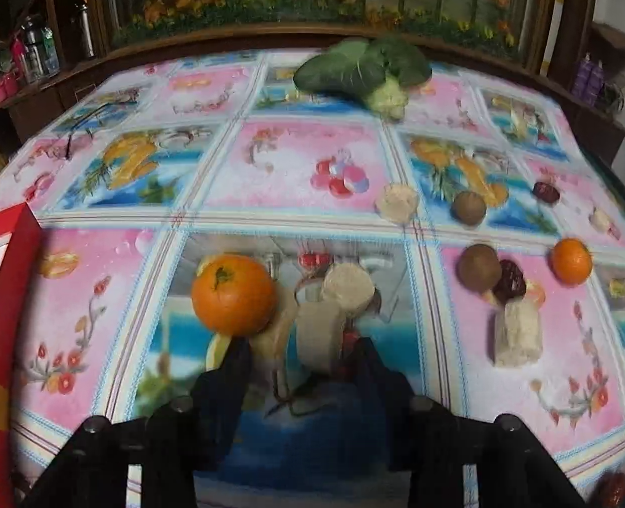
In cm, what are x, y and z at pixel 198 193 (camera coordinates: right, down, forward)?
(-7.5, -4.1, 19.3)

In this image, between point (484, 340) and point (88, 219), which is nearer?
point (484, 340)

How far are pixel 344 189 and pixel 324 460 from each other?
0.158 m

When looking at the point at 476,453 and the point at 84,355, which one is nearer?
the point at 476,453

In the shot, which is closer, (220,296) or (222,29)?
(220,296)

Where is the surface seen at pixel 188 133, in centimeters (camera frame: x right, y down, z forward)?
(-11.3, -11.2, 25.4)

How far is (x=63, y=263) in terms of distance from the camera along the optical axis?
150 mm

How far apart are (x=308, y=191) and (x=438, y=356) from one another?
125 millimetres

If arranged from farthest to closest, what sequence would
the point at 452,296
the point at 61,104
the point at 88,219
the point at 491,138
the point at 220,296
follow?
1. the point at 61,104
2. the point at 491,138
3. the point at 88,219
4. the point at 452,296
5. the point at 220,296

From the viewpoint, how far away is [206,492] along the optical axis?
0.274 ft

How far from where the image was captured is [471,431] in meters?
0.066

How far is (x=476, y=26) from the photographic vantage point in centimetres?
83.3

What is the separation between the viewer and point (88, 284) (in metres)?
0.142

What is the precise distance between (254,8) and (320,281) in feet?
3.888

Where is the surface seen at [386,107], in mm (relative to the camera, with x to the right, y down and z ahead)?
(71, -139, 265)

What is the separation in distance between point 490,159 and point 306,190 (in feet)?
0.612

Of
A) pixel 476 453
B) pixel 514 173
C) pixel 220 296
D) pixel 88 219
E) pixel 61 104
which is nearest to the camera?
pixel 476 453

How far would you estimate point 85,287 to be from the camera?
140 millimetres

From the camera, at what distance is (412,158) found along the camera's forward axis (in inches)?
9.14

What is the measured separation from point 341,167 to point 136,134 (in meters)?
0.213

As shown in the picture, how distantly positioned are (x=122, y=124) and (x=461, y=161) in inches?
13.90

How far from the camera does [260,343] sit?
0.416 ft

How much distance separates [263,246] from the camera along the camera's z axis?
0.536 ft
